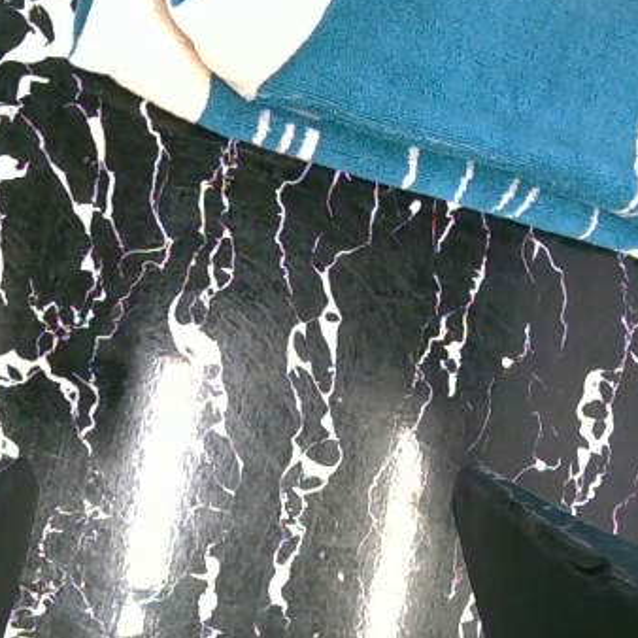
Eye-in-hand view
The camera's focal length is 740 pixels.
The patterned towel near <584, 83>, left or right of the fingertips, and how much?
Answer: right 0.154 m
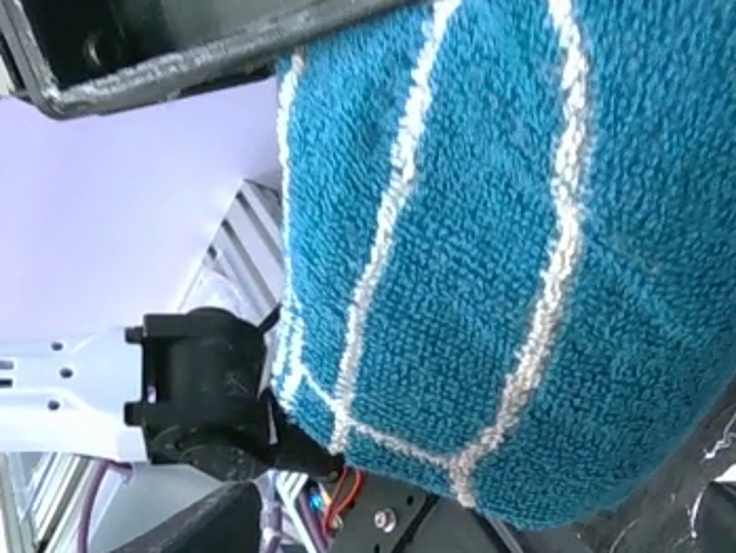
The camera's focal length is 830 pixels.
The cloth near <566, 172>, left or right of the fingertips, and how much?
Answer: right 0.013 m
